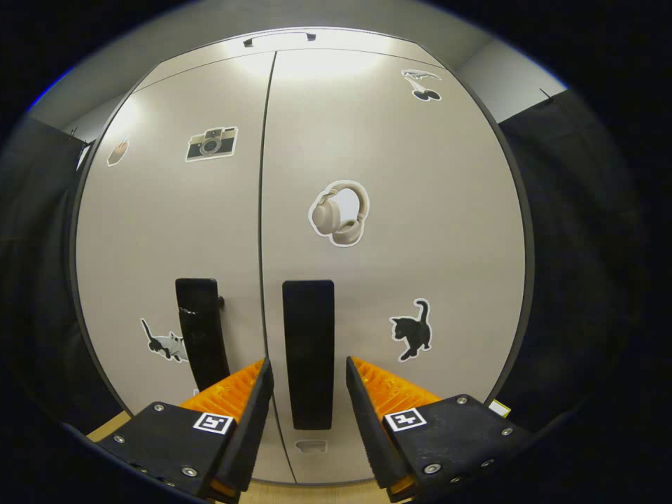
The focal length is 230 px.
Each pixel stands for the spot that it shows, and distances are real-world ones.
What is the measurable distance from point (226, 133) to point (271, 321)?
0.192 metres

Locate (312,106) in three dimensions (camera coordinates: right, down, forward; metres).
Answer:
(-0.016, -0.155, 0.169)

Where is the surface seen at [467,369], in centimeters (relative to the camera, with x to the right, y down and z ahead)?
(13.8, 12.9, 16.7)

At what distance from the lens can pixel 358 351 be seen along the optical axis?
16.1 cm

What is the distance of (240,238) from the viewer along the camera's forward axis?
0.157 metres

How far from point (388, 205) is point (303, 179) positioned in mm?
69

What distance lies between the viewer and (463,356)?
167mm

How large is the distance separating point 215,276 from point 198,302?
0.044 metres

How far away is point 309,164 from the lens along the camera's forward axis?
16.4cm

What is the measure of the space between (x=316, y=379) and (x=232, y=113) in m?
0.271

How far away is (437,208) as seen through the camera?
0.558 ft

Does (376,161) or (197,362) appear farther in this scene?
(376,161)

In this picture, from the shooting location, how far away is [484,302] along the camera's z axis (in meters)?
0.170

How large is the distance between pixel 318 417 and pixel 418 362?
9.8cm

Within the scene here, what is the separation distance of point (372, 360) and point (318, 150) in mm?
198

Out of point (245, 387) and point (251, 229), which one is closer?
point (245, 387)

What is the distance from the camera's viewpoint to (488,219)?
17.3cm

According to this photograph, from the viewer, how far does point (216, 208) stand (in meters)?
0.156

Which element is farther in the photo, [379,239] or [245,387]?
[379,239]

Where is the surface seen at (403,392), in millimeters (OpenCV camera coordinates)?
(38, 80, 90)

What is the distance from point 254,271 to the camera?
156 mm
